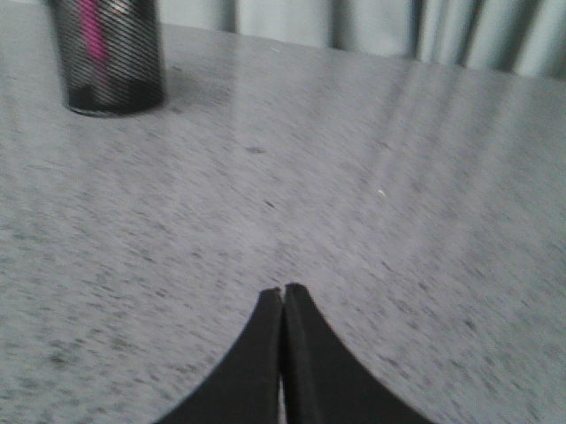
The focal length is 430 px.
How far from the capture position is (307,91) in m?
0.437

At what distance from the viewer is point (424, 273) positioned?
0.726ft

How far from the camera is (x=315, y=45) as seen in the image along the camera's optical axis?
1.909 ft

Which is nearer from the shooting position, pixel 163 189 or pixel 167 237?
pixel 167 237

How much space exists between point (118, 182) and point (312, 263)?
0.136 m

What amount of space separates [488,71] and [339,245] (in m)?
0.413

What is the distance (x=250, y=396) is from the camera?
0.067m

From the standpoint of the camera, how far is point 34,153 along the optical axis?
0.296 metres

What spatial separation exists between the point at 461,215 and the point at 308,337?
21.0 cm

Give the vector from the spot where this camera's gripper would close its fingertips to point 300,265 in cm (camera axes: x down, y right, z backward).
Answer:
(0.0, 0.6, -10.3)

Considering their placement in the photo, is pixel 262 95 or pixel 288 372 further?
pixel 262 95

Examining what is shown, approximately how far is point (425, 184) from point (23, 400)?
251 mm

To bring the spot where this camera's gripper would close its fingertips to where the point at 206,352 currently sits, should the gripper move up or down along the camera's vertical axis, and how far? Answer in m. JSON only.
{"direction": "down", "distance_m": 0.028}

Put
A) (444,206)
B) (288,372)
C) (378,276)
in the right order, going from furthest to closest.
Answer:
(444,206), (378,276), (288,372)

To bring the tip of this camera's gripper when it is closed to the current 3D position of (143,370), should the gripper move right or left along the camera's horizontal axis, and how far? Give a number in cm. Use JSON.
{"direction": "left", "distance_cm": 5.5}

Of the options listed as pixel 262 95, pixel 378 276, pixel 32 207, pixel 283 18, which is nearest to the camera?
pixel 378 276

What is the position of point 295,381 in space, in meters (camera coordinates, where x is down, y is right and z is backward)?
(0.031, 0.002, -0.076)

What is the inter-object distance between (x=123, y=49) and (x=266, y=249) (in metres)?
0.214

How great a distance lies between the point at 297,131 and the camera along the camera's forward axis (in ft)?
1.169

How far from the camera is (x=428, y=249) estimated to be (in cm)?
23.7

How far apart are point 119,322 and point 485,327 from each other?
0.521 feet

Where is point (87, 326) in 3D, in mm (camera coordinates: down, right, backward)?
(51, -82, -181)

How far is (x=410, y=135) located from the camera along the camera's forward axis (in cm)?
36.4

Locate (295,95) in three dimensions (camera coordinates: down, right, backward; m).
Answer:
(-0.105, 0.009, -0.425)

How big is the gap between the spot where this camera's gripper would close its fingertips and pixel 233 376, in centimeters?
4.5

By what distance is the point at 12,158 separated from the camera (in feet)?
0.947

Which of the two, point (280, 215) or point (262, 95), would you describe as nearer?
point (280, 215)
